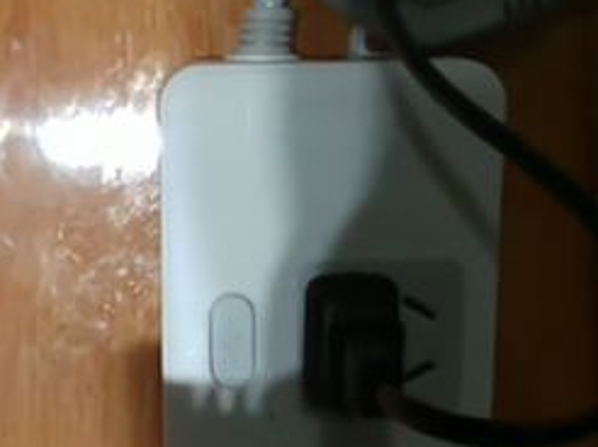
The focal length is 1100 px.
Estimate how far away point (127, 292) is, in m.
0.259
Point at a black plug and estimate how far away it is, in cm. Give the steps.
Pixel: (353, 329)
Endpoints: (354, 273), (354, 416)
Apparent size = 416 - 273 = 143 px
Physical size ~ 2.9 cm
Depth = focal length * physical size / apparent size = 1100 * 2.9 / 143 = 22.3 cm
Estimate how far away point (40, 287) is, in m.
0.259
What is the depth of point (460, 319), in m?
0.226
